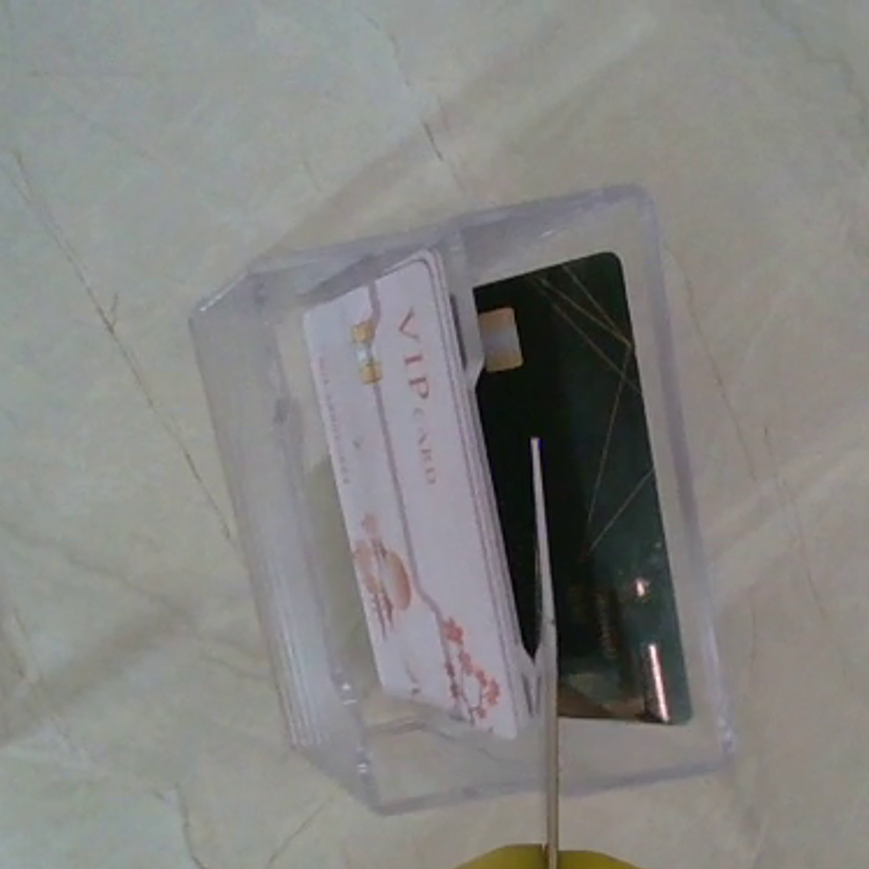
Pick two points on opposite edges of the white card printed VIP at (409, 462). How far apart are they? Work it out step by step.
Real span ≈ 8.7 cm
Edges: (368, 272), (466, 722)
Apparent span = √((466 - 368)² + (722 - 272)²) = 461 px
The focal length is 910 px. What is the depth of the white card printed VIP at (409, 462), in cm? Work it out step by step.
Depth = focal length × real span / apparent span = 910 × 8.7 / 461 = 17.2 cm
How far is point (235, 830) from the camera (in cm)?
21.2
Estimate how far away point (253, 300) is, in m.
0.196
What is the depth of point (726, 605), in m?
0.229
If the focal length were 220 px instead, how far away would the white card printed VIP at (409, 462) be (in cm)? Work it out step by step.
Depth = focal length × real span / apparent span = 220 × 8.7 / 461 = 4.2 cm
